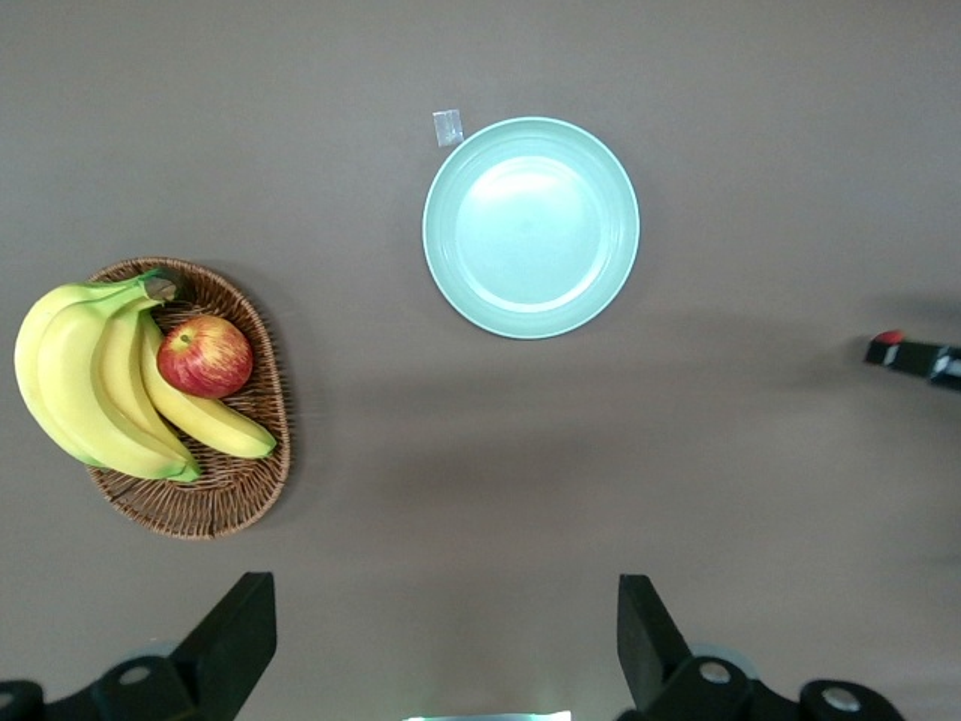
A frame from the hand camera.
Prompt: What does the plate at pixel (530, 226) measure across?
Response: 199 millimetres

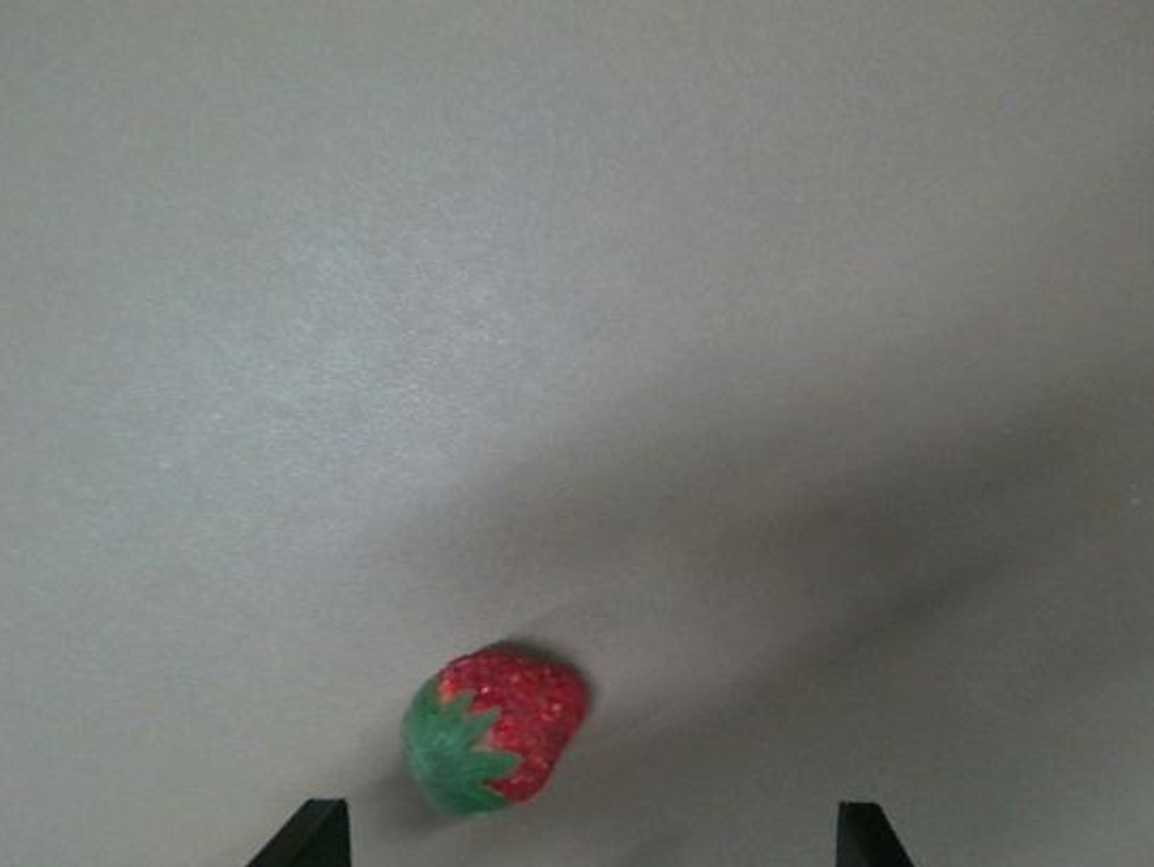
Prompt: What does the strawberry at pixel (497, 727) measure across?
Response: 32 millimetres

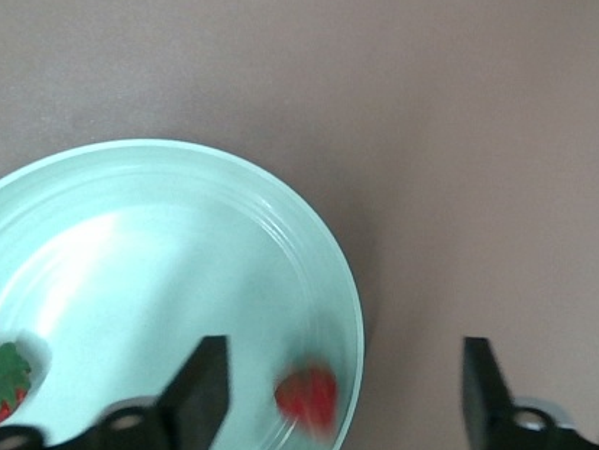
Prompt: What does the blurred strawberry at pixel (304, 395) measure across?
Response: 31 millimetres

